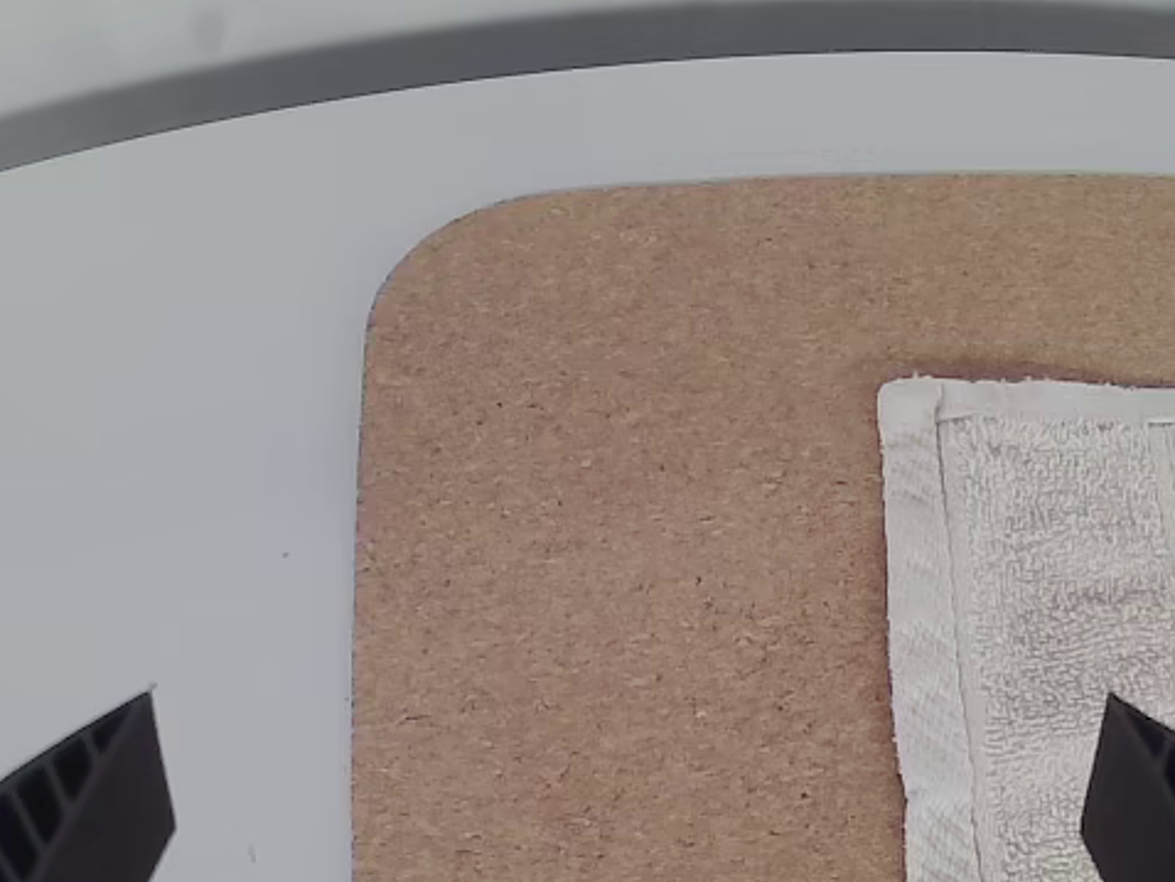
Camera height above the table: 24.0 cm
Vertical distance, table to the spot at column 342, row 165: 0.0 cm
